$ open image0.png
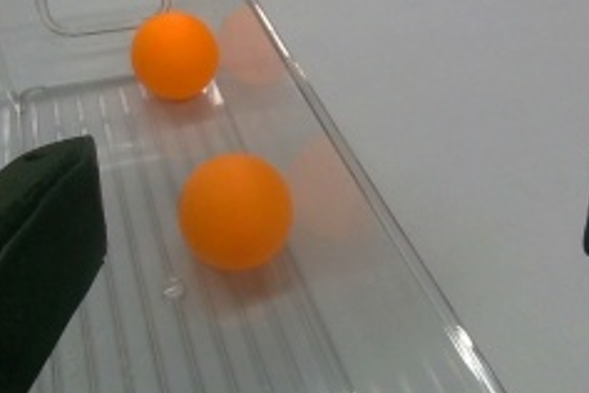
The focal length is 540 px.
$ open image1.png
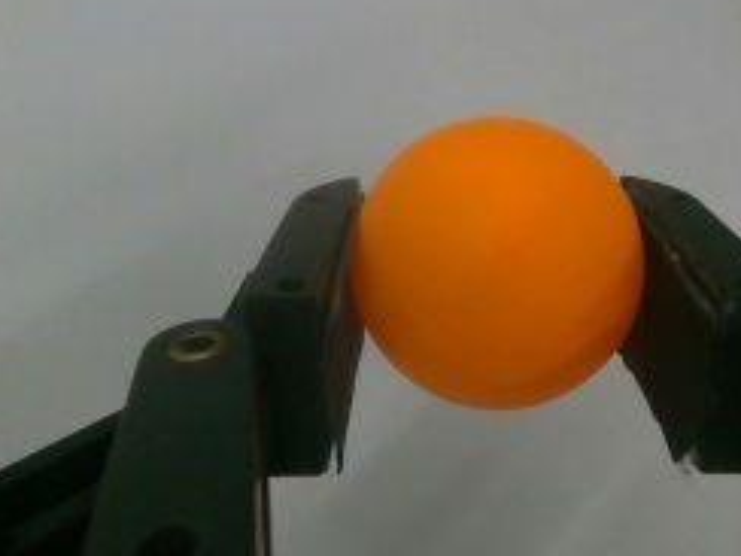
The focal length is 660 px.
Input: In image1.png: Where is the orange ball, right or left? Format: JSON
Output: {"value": "right"}
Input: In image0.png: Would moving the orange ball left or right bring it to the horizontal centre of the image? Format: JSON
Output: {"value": "right"}
